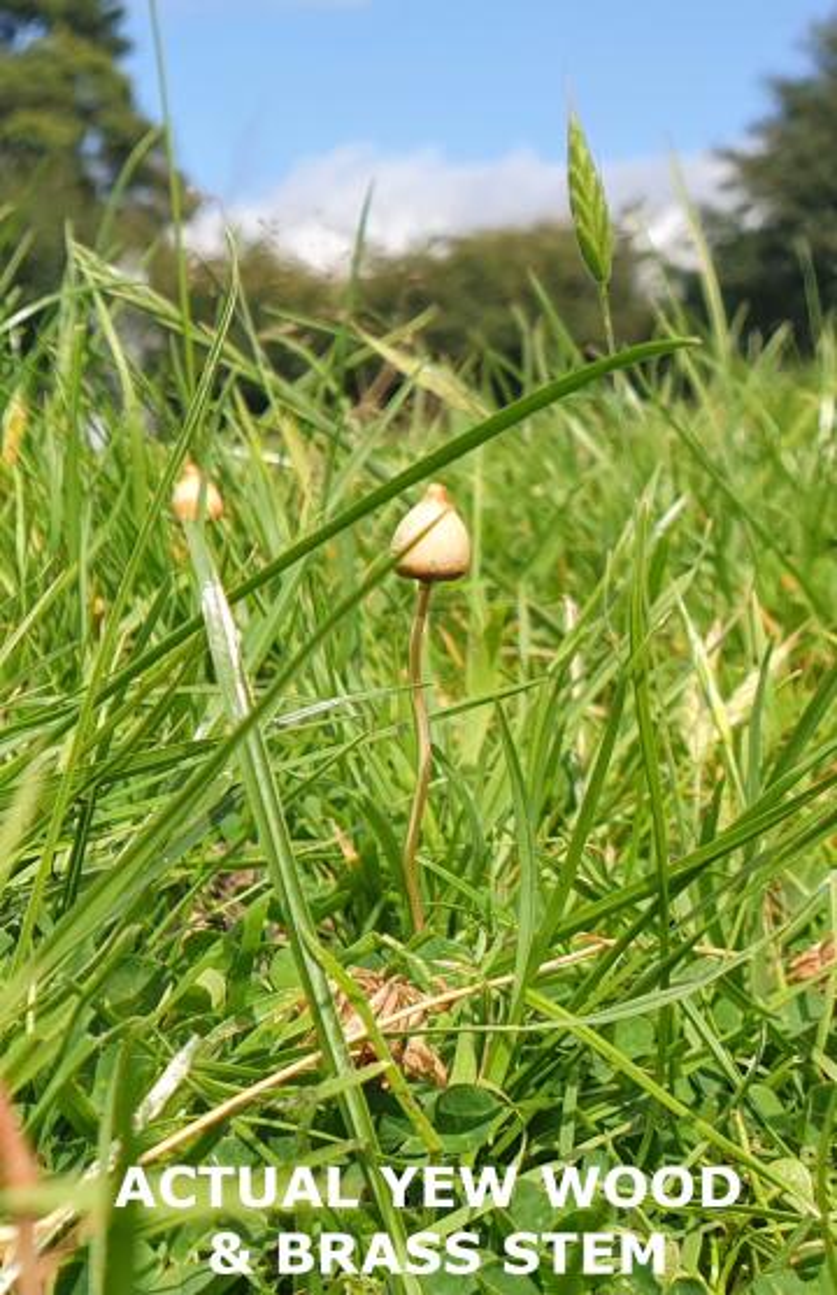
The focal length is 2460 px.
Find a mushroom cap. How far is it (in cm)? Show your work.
Position in the image: (431, 540)
Edges: (428, 580), (438, 484)
Apparent size = sqrt((438 - 428)^2 + (580 - 484)^2) = 97 px
Actual size ≈ 1.3 cm
Distance = focal length * actual size / apparent size = 2460 * 1.3 / 97 = 33.0 cm
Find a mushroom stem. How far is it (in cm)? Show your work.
Position in the image: (424, 754)
Edges: (415, 926), (419, 582)
Apparent size = sqrt((419 - 415)^2 + (926 - 582)^2) = 344 px
Actual size ≈ 4.6 cm
Distance = focal length * actual size / apparent size = 2460 * 4.6 / 344 = 32.9 cm
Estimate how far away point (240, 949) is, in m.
0.327
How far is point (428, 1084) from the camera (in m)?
0.310
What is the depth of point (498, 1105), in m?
0.302
